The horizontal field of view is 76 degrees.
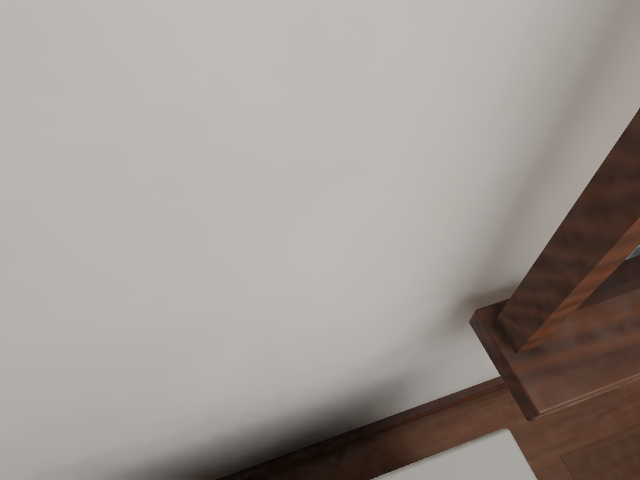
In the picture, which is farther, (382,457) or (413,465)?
(382,457)

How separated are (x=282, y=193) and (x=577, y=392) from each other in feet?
1.77

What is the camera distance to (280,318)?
2.019ft

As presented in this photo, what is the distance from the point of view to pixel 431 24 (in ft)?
1.05

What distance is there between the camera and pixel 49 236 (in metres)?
0.36

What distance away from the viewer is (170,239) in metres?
0.41

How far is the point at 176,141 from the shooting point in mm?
329

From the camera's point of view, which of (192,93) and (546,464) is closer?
(192,93)

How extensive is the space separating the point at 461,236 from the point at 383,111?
0.952 feet

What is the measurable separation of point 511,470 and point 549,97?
0.65 metres

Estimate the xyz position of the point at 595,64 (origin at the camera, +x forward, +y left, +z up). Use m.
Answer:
(0.411, -0.275, 0.175)

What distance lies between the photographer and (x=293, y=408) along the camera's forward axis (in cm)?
98.9

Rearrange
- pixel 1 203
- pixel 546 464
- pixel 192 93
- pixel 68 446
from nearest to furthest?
pixel 192 93
pixel 1 203
pixel 68 446
pixel 546 464

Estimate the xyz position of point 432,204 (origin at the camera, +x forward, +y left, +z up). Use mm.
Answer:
(510, -139, 44)

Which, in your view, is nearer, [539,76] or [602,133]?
[539,76]

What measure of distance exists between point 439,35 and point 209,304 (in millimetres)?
393

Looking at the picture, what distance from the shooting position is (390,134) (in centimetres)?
39.7

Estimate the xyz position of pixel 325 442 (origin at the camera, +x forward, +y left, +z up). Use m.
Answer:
(1.372, -0.018, -0.674)

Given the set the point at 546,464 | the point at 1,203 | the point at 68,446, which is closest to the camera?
the point at 1,203

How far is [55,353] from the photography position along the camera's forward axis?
50.2cm

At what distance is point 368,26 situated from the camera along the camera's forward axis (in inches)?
12.02

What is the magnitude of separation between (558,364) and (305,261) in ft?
1.44

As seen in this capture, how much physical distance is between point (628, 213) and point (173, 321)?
51.7 centimetres
